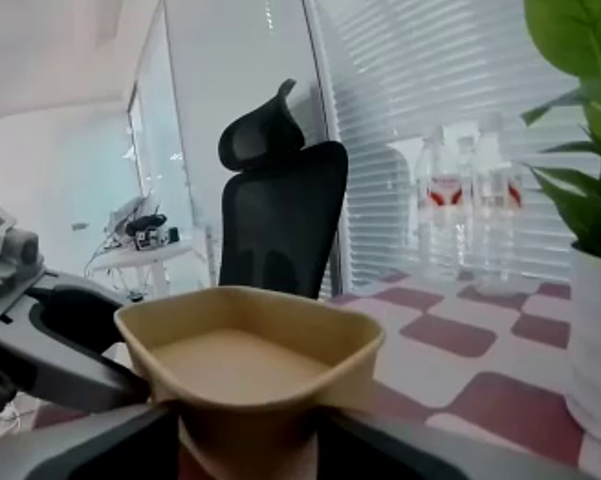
**Question:** What's the distance from my viewpoint to the point at (163, 343)? A rough figure will do.
**Answer:** The estimated depth of the point at (163, 343) from the camera is 18 centimetres.

**Question:** Which sits further from the lens, the point at (338, 99) or the point at (473, 220)?
**Answer:** When the point at (473, 220) and the point at (338, 99) are compared by camera distance, the farther is the point at (338, 99).

**Question:** Along the viewing direction, how far away is the point at (57, 152)? A rough figure will do.
**Answer:** The scene depth at the point at (57, 152) is 230 centimetres.

**Question:** What's nearer the camera in this picture, the point at (116, 262) or the point at (460, 294)?
**Answer:** In the depth comparison of the point at (116, 262) and the point at (460, 294), the closer one is the point at (460, 294).

**Question:** Depth reading at the point at (240, 295)? A rough figure will do.
**Answer:** The point at (240, 295) lies at roughly 22 centimetres from the camera.

**Question:** Straight-line distance, the point at (240, 295) to the point at (473, 220)? A rough figure will do.
**Answer:** The point at (473, 220) lies at a distance from the point at (240, 295) of about 32 centimetres.

